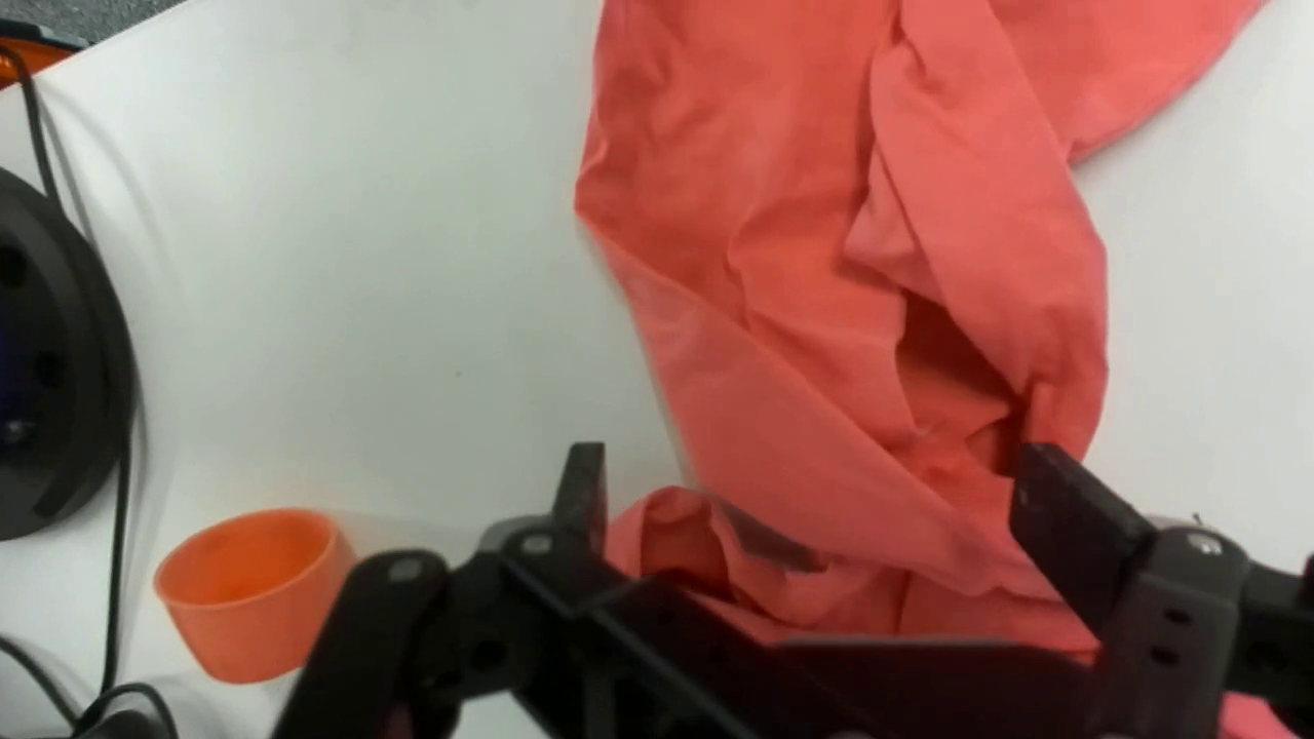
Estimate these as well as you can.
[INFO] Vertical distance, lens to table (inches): 10
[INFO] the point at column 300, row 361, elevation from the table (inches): 0
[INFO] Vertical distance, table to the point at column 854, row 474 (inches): 2
